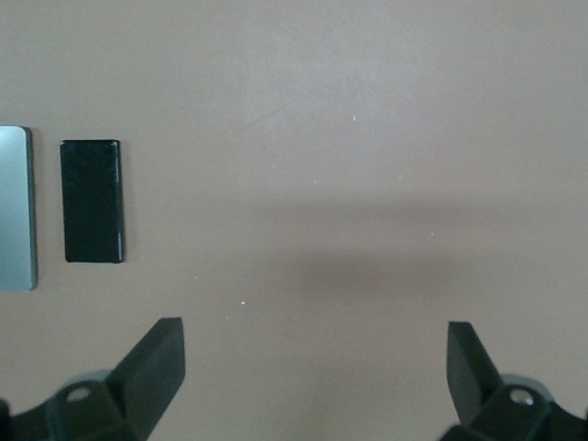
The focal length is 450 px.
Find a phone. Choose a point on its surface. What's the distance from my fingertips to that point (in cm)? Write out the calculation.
Where the fingertips would meet: at (320, 331), depth ≈ 16.4 cm
Phone: at (90, 161), depth ≈ 56.0 cm
Ahead = object depth - fingertip depth = 56.0 - 16.4 = 39.6 cm
Right of the fingertips ≈ -31.6 cm
Down from the fingertips ≈ -6.9 cm
Straight-line distance = √(ahead² + right² + down²) = √(39.6² + (-31.6)² + (-6.9)²) = 51.1 cm
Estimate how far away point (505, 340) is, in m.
0.58
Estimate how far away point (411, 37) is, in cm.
54.9
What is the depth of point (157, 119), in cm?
55.9
